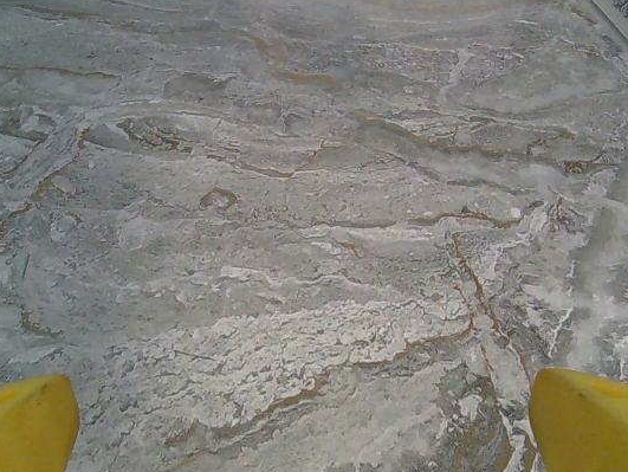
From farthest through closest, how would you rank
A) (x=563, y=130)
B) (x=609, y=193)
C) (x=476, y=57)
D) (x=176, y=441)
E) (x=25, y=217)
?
(x=476, y=57) > (x=563, y=130) > (x=609, y=193) > (x=25, y=217) > (x=176, y=441)

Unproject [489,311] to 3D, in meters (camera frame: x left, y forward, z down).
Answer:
(-0.063, 0.169, 0.027)

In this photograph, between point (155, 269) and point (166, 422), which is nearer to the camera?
point (166, 422)

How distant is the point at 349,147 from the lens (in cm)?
21.3

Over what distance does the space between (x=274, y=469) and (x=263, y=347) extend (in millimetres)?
37

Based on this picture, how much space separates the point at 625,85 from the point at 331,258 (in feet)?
0.657

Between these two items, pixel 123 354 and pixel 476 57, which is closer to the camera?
pixel 123 354

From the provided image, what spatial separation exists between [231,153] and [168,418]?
0.114m

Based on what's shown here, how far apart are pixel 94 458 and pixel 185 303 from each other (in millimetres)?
54

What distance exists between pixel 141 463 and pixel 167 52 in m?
0.204

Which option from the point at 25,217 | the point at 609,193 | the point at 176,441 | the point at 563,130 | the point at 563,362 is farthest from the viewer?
the point at 563,130

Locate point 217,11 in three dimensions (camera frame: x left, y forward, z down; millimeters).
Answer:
(59, 273, -137)

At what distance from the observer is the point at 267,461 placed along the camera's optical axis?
0.137 metres

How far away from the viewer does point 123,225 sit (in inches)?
7.16

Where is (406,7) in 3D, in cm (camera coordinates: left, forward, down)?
(-5.8, 28.6, -14.4)

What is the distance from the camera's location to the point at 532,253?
0.184m

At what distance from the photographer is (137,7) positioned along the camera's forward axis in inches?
10.64

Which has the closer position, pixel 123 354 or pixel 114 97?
pixel 123 354

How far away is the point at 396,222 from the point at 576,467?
11.7cm

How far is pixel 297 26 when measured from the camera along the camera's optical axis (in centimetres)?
26.8

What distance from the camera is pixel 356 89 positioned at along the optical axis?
0.779 ft

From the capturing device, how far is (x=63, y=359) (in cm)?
15.0

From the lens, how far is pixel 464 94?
0.240 m
